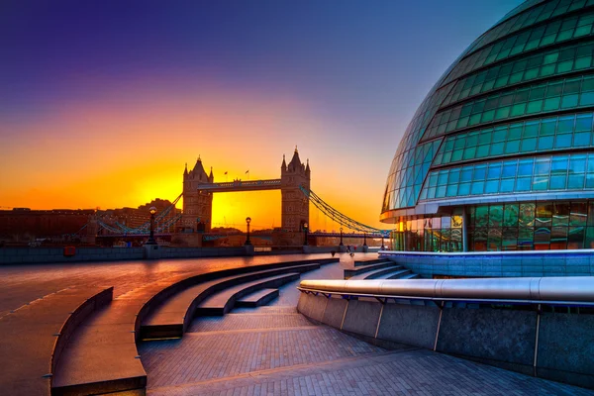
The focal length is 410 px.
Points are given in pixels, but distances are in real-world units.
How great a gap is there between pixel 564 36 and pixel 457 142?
858 centimetres

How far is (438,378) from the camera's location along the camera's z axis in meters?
6.45

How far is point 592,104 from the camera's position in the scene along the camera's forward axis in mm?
21391

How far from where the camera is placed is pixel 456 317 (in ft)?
25.2

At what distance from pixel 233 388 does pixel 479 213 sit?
2243cm

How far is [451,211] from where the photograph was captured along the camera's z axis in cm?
2645

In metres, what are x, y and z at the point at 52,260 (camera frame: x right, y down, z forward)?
(-13.57, 3.49, 22.55)

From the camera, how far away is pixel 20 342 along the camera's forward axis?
6000mm

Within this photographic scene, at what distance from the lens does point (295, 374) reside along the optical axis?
21.9 ft

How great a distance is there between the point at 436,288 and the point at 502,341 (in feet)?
4.60

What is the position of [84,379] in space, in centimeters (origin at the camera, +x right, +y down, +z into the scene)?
(-283, 242, 541)

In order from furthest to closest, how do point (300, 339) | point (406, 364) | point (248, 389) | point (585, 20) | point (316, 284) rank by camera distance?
point (585, 20), point (316, 284), point (300, 339), point (406, 364), point (248, 389)

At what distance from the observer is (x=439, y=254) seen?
27031 millimetres

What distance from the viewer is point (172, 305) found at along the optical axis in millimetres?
11539

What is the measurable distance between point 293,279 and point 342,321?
13.1 metres

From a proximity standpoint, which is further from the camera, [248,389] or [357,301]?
[357,301]

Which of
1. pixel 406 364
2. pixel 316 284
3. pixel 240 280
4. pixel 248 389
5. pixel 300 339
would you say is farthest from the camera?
pixel 240 280

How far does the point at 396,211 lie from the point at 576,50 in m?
14.9

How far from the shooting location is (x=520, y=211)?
2281cm

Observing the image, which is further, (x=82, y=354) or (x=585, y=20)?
(x=585, y=20)

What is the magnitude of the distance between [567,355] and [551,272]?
683 inches

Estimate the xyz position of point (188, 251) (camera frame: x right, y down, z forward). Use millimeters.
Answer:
(-8244, 4103, 30844)

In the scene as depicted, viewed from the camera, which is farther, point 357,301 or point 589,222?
point 589,222
